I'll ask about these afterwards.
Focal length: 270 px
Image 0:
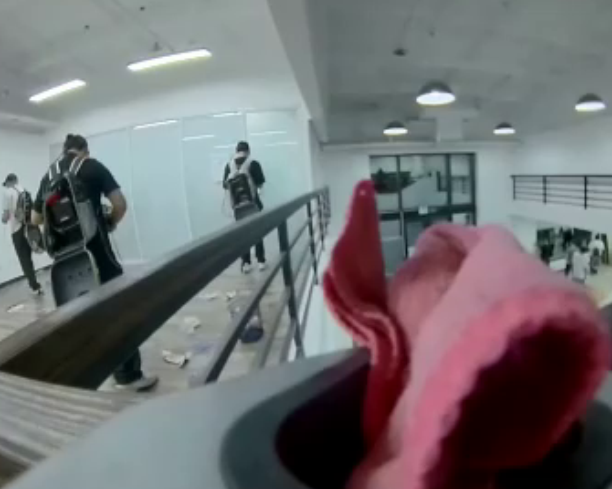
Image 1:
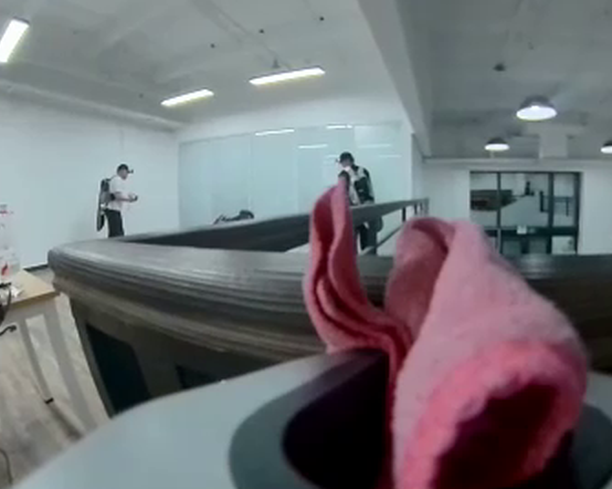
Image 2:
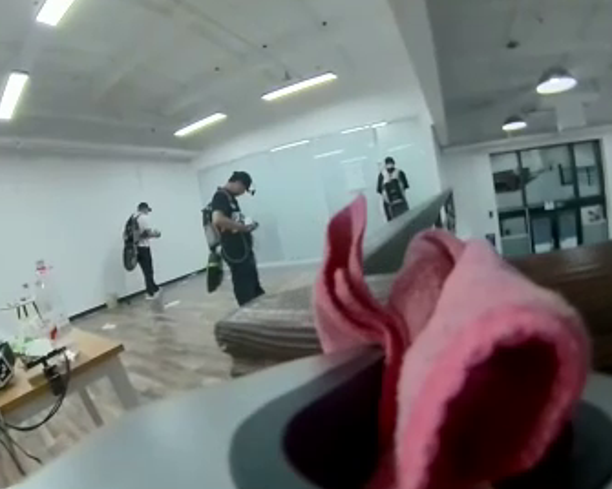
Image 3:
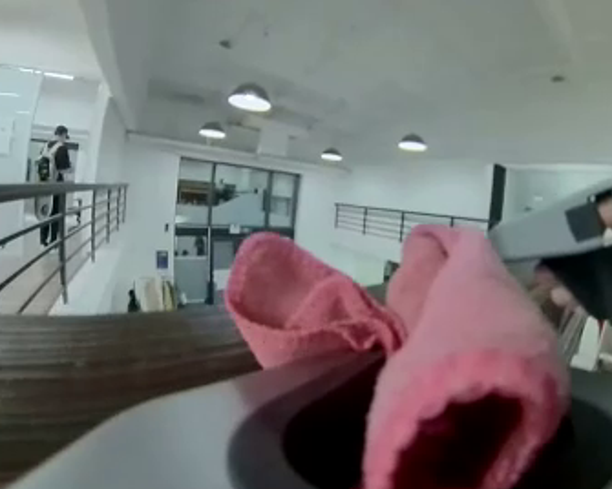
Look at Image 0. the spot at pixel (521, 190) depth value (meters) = 6.4
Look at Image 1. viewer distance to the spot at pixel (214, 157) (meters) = 5.9
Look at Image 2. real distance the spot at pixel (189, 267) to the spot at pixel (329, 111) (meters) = 4.4
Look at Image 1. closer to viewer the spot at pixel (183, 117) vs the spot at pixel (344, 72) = spot at pixel (344, 72)
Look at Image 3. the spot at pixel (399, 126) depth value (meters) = 6.2
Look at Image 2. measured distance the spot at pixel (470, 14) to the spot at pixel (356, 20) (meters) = 1.7
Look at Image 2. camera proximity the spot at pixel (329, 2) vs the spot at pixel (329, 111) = spot at pixel (329, 2)
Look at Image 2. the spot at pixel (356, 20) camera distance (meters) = 3.1
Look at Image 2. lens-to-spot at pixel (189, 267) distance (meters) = 6.3
